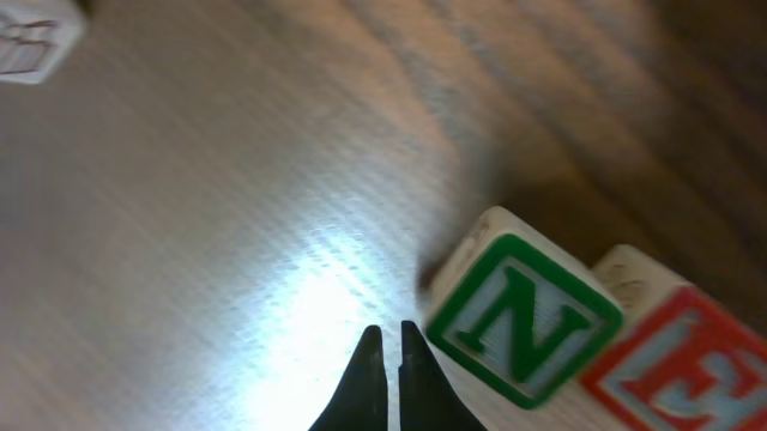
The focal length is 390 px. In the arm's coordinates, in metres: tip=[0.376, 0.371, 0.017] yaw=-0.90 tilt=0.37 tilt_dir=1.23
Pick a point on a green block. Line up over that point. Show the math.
Green block: pixel (529, 316)
Where the gripper would land: (394, 321)
Gap right in the picture: about 0.032 m
Gap up in the picture: about 0.017 m
Picture right, in the arm's axes = (cos(yaw), sin(yaw)) = (cos(-0.90), sin(-0.90)) = (0.622, -0.783)
Picture up, in the arm's axes = (-sin(yaw), cos(yaw)) = (0.783, 0.622)
Move = gap right * picture right + gap up * picture up = 0.032 * (0.622, -0.783) + 0.017 * (0.783, 0.622) = (0.033, -0.014) m
Target = tip + move = (0.376, 0.371) + (0.033, -0.014) = (0.409, 0.357) m
Length of the move = sqrt(0.033^2 + (-0.014)^2) = 0.036 m
Lined up before moving (within 0.02 m)? 0.036 >= 0.02, so no
